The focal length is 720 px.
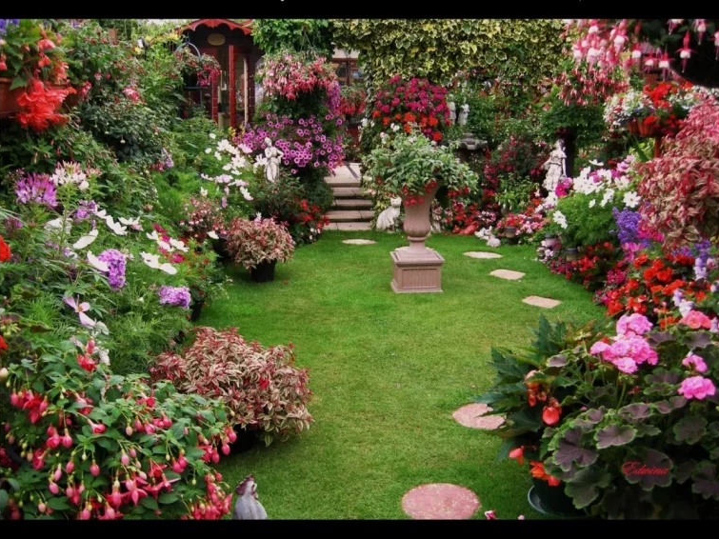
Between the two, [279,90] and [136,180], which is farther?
[279,90]

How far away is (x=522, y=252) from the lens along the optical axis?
885cm

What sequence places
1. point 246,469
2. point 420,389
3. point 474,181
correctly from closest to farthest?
point 246,469
point 420,389
point 474,181

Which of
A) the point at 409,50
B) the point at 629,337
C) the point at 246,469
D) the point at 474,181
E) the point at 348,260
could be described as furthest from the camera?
the point at 409,50

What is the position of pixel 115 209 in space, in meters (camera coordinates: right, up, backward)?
(-1.60, 0.39, -4.70)

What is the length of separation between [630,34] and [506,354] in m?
1.90

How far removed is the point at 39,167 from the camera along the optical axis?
401 centimetres

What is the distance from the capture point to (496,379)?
11.3 feet

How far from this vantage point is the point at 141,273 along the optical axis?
164 inches

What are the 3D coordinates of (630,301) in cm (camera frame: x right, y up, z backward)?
(183, -22, -483)

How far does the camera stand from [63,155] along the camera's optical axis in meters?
4.24

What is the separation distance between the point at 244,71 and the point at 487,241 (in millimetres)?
7774

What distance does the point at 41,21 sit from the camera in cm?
359

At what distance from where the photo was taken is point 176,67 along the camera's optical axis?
9.63 m

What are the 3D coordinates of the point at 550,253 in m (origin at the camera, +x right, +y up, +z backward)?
(2.14, 0.18, -8.01)

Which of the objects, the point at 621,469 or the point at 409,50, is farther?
the point at 409,50

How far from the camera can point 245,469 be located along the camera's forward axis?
363cm

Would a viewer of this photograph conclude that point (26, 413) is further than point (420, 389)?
No

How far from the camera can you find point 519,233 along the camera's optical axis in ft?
30.7

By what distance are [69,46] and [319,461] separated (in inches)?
123

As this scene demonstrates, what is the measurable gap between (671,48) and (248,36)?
13.8m

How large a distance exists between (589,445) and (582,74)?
6856 millimetres

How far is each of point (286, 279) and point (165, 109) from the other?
7.73 ft
